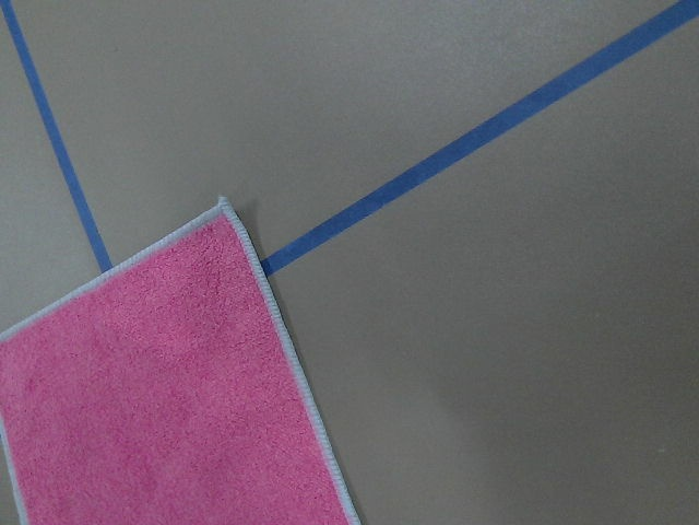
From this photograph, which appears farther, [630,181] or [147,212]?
[147,212]

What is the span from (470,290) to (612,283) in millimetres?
63

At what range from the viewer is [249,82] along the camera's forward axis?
0.30m

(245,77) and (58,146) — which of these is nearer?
(245,77)

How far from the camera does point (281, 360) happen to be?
0.928 feet

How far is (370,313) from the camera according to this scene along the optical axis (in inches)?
10.61

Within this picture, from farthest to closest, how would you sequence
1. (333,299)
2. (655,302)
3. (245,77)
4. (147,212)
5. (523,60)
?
1. (147,212)
2. (245,77)
3. (333,299)
4. (523,60)
5. (655,302)

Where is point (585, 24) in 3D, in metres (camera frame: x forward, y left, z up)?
(0.236, -0.111, 0.111)

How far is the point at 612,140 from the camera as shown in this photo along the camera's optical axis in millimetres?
230

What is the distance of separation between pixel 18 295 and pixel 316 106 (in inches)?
10.31

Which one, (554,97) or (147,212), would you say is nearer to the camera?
(554,97)

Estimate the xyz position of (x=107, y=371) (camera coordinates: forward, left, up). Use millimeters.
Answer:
(328, 158, -72)

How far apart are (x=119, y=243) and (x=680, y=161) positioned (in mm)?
320

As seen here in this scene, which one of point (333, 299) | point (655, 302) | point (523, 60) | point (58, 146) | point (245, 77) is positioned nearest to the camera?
point (655, 302)

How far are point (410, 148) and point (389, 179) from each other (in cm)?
2.0

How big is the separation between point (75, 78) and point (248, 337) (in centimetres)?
22.8

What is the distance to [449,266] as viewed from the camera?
25.5 cm

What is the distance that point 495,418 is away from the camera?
0.24m

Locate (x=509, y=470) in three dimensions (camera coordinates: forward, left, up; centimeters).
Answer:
(24.2, -7.7, -10.1)

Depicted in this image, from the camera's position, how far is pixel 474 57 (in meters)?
0.25

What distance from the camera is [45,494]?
34.5 centimetres

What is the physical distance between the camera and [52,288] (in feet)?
1.16

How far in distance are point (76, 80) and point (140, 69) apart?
57 mm
